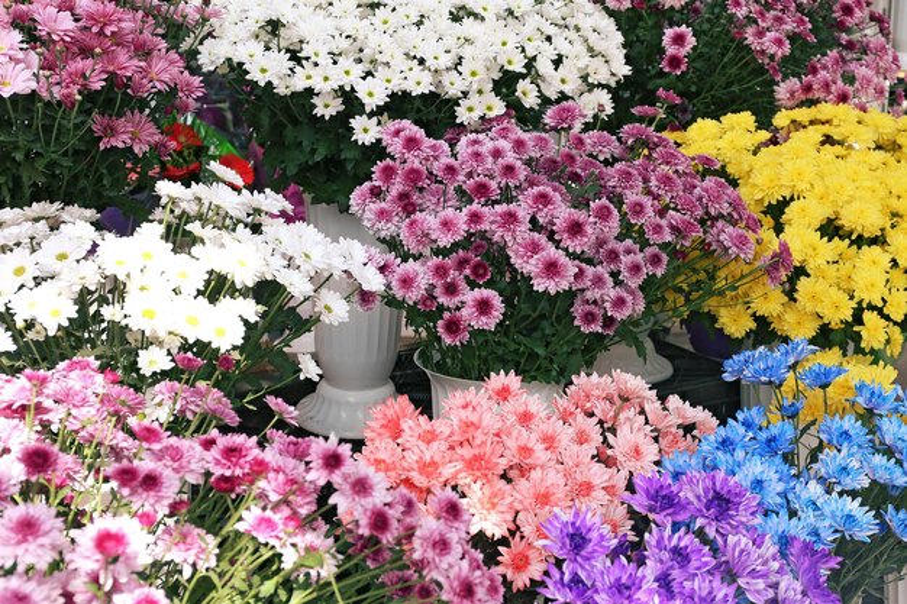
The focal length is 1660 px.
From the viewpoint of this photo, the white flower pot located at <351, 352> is 2.02 m away.
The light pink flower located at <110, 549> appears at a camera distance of 1.12 m.
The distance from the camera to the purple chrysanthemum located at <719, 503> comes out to 1.31 m.
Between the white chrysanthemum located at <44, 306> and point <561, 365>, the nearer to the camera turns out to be the white chrysanthemum located at <44, 306>.
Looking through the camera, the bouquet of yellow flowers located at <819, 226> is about 1.95 m away.
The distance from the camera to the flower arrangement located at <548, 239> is 1.79 m.
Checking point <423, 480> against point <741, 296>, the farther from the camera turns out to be point <741, 296>.
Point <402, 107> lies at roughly 1.92 m from the camera.
